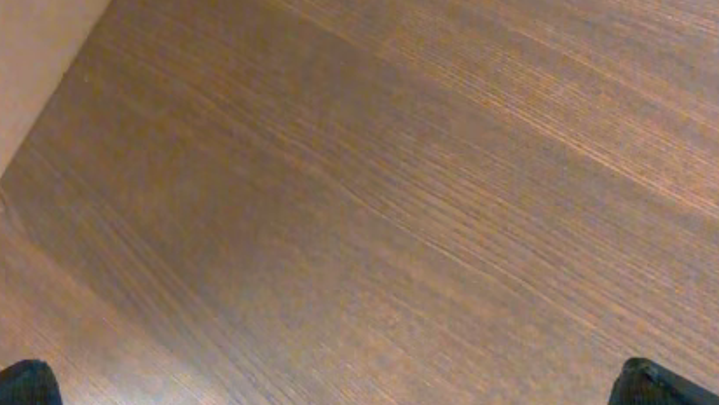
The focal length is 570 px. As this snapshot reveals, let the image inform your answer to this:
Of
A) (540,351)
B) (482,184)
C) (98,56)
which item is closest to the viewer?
(540,351)

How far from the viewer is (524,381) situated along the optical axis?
373 millimetres

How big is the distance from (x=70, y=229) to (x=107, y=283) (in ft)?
0.20

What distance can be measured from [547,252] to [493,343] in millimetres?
70

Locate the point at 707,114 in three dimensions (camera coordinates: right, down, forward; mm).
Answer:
(229, -58, 377)

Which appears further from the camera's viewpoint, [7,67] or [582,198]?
[7,67]

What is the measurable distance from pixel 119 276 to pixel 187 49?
199 mm

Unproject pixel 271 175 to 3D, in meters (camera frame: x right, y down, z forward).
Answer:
(-0.069, -0.021, 0.440)

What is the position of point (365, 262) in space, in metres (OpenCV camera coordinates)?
(0.004, 0.043, 0.411)

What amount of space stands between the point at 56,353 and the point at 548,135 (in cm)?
42.0

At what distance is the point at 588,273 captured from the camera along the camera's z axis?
1.233 feet

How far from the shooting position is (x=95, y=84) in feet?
1.63

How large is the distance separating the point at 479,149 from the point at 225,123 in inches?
7.98

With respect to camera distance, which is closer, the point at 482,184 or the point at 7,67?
the point at 482,184

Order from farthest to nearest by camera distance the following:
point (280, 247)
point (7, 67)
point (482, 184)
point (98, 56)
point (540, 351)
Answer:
point (98, 56), point (7, 67), point (280, 247), point (482, 184), point (540, 351)

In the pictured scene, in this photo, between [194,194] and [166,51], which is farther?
[166,51]

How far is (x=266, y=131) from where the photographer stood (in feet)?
1.47

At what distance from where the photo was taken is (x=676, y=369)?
355mm

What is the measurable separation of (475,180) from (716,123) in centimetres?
15.9

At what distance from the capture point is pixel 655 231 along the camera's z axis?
37.1cm

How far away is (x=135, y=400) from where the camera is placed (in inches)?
17.05

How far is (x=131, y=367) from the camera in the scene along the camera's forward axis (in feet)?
1.44

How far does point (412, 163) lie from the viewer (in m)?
0.42
